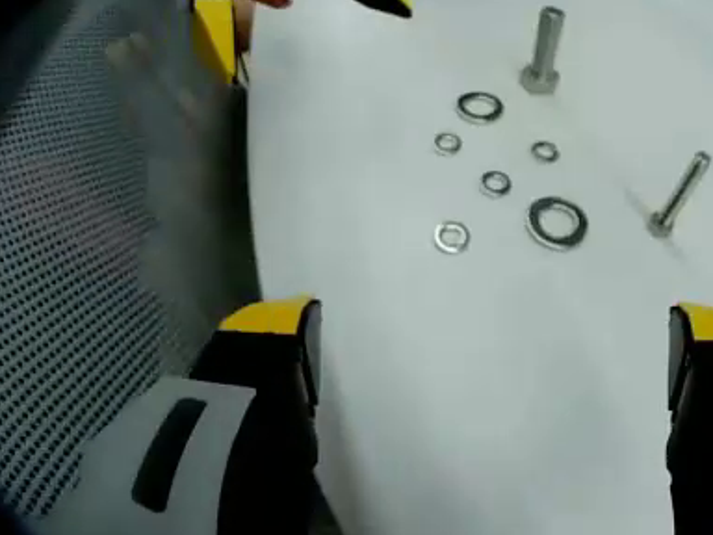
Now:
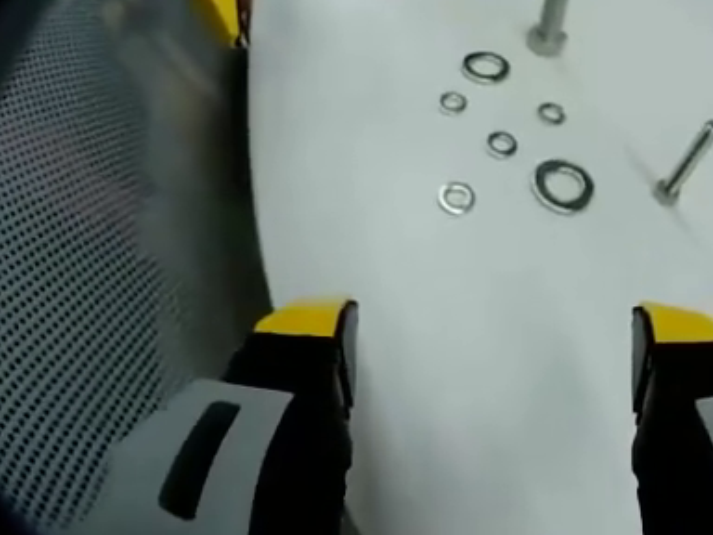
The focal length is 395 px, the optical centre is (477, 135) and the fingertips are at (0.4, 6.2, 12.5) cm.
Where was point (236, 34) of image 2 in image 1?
[233, 73]
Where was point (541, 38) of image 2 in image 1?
[534, 76]
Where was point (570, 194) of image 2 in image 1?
[564, 230]
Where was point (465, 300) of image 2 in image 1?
[460, 336]
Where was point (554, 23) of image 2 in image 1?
[546, 61]
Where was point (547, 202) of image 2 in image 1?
[541, 239]
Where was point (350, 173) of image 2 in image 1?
[347, 212]
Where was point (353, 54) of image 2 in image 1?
[351, 94]
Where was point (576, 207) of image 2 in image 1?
[570, 243]
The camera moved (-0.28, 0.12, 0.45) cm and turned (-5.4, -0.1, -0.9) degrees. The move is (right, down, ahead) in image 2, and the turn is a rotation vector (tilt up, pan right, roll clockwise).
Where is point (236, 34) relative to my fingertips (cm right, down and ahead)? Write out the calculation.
In image 1: (233, 73)
Lens distortion: too large to triangulate
Depth: about 16.7 cm
Right of the camera: about -12.1 cm
Down from the camera: about -5.1 cm
From the fingertips = (right, down, depth) - fingertips = (-12.1, -5.1, 16.7) - (0.4, 6.2, 12.5) = (-12.5, -11.3, 4.2) cm
Between the fingers? no
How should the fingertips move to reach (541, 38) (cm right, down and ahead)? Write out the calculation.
In image 1: (534, 76)
Lens distortion: small
With the camera's turn undone = (534, 76) rotated by (5.4, 0.1, 0.9) degrees = (537, 38)
Shift in x = 537 - 541 = -4 px, too small to triangulate
Depth: about 29.5 cm
Right of the camera: about 4.9 cm
Down from the camera: about -7.5 cm
From the fingertips = (right, down, depth) - fingertips = (4.9, -7.5, 29.5) - (0.4, 6.2, 12.5) = (4.5, -13.7, 17.0) cm
Between the fingers? no
